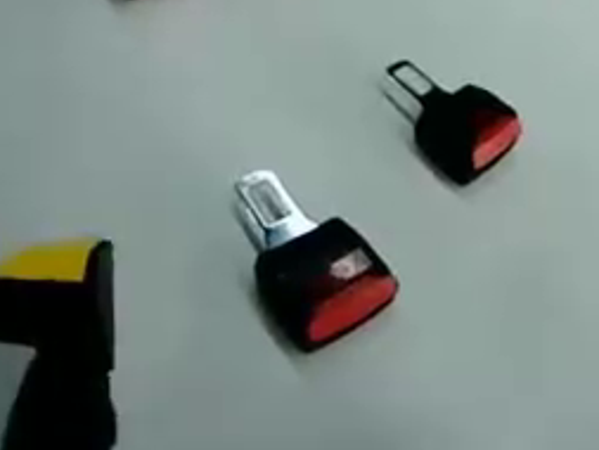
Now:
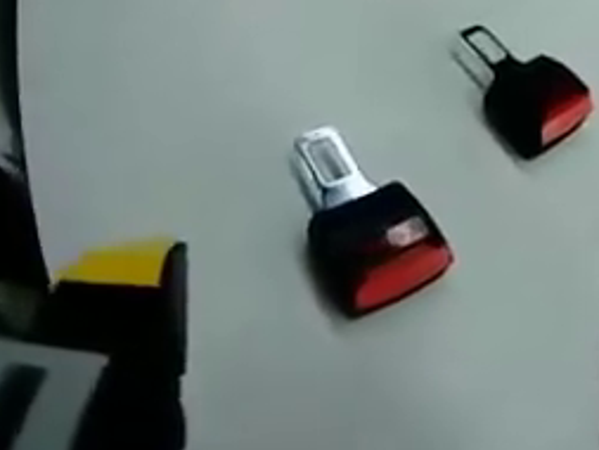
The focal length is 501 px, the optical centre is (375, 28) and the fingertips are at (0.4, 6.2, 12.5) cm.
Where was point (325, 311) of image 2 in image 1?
[279, 345]
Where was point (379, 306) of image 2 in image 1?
[332, 338]
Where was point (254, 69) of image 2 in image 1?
[189, 117]
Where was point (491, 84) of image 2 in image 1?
[420, 115]
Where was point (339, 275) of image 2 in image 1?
[289, 311]
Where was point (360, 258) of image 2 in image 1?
[308, 293]
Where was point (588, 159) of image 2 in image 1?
[522, 180]
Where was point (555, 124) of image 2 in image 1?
[486, 149]
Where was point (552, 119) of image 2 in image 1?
[483, 145]
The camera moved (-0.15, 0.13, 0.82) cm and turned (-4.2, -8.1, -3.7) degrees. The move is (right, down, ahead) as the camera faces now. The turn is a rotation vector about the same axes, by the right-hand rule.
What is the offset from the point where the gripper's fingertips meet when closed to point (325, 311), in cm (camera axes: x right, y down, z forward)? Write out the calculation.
Same point in image 1: (279, 345)
Lens distortion: too large to triangulate
Estimated depth: about 18.7 cm
Right of the camera: about -2.1 cm
Down from the camera: about 11.9 cm
Offset = (right, down, depth) - fingertips = (-2.1, 11.9, 18.7) - (0.4, 6.2, 12.5) = (-2.5, 5.7, 6.2) cm
Between the fingers? no
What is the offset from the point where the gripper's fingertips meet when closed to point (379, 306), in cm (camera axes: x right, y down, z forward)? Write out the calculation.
Same point in image 1: (332, 338)
Lens distortion: too large to triangulate
Estimated depth: about 18.6 cm
Right of the camera: about 0.2 cm
Down from the camera: about 11.6 cm
Offset = (right, down, depth) - fingertips = (0.2, 11.6, 18.6) - (0.4, 6.2, 12.5) = (-0.2, 5.4, 6.1) cm
Between the fingers? no
